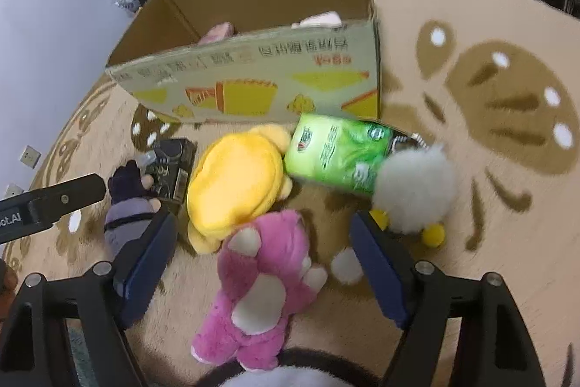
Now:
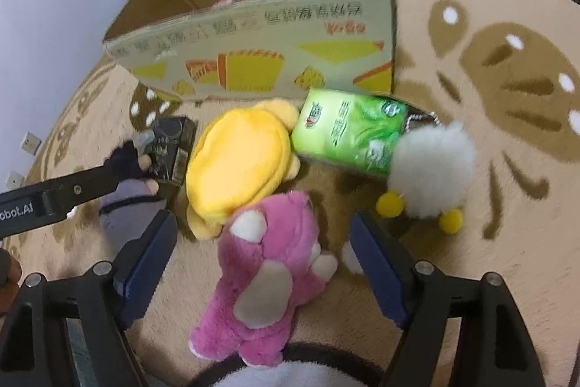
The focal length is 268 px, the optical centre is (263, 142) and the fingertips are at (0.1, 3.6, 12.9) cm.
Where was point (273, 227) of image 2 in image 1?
[267, 243]
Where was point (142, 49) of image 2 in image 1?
[144, 75]
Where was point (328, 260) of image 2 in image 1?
[318, 273]
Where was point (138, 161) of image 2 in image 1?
[140, 180]
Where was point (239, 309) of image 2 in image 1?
[237, 317]
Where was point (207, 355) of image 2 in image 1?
[208, 359]
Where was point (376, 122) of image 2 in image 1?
[363, 146]
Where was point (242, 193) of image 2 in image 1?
[238, 212]
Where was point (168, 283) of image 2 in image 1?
[170, 295]
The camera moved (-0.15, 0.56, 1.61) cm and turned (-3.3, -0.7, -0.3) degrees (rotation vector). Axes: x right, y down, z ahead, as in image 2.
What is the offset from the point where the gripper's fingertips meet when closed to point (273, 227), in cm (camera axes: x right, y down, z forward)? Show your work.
Same point in image 1: (267, 243)
Lens distortion: small
Without the rotation = (267, 243) rotated by (3.3, 0.7, 0.3) degrees = (270, 226)
Disparity in x = 270 - 273 = -3 px, too small to triangulate
Depth ≈ 14.0 cm
Right of the camera ≈ 0.6 cm
Down from the camera ≈ 4.6 cm
Offset = (right, down, depth) - fingertips = (0.6, 4.6, 14.0) - (0.1, 3.6, 12.9) = (0.5, 1.0, 1.1) cm
Between the fingers? maybe
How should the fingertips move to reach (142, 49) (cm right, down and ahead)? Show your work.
Same point in image 1: (144, 75)
Lens distortion: too large to triangulate
Depth ≈ 19.7 cm
Right of the camera ≈ -10.0 cm
Down from the camera ≈ -7.7 cm
Offset = (right, down, depth) - fingertips = (-10.0, -7.7, 19.7) - (0.1, 3.6, 12.9) = (-10.1, -11.3, 6.8) cm
Between the fingers? no
